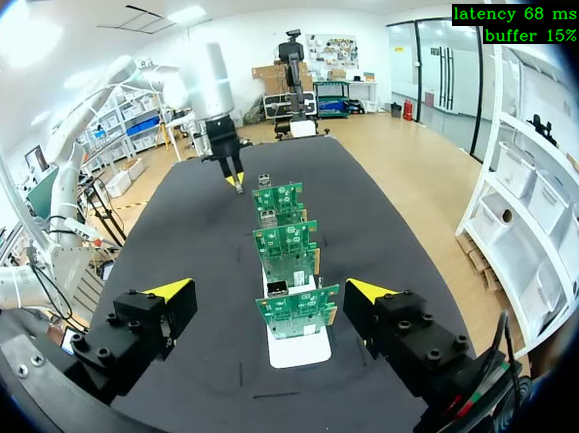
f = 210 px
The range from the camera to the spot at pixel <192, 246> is 399 millimeters.
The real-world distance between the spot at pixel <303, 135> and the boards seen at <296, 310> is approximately 2553 millimeters.
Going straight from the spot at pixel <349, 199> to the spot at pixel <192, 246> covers 363 millimeters.
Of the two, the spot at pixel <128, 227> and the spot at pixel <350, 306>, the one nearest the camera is the spot at pixel <350, 306>.
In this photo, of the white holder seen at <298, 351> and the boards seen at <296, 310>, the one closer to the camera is the boards.
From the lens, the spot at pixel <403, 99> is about 3494 millimeters away.
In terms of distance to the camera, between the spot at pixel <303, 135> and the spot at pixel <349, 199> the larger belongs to the spot at pixel <303, 135>.
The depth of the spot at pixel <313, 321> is 190 millimeters.
